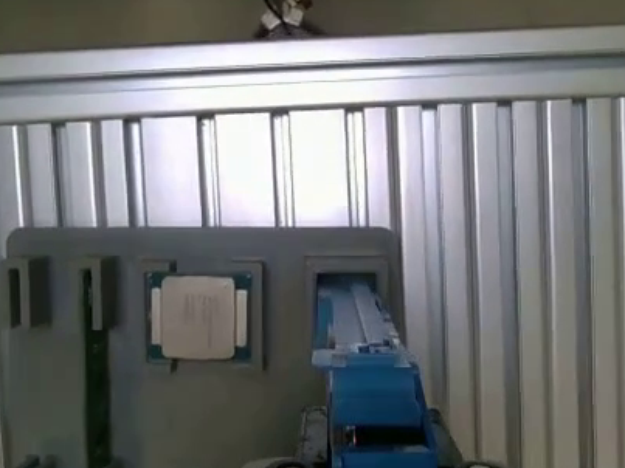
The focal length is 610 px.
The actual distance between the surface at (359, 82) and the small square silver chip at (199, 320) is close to 6 inches.
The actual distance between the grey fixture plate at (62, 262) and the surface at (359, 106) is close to 7 inches.
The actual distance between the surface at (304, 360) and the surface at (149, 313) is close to 3 inches.
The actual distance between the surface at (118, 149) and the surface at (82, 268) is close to 3 inches.
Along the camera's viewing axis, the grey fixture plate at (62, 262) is 13 inches out.
